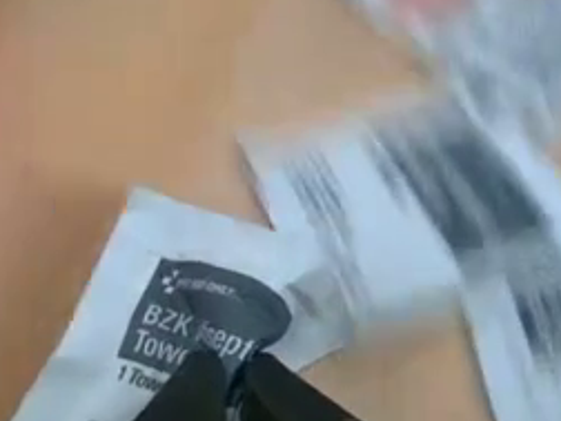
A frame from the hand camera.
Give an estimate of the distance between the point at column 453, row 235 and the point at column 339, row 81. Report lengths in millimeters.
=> ~51 millimeters.
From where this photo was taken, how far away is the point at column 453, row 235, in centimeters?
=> ~14.7 centimeters.
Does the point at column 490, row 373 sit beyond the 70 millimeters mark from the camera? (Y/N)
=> Y.
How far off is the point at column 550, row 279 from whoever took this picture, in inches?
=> ~5.6 inches.
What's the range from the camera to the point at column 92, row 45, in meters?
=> ~0.191 meters.
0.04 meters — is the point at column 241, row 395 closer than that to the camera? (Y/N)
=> N.
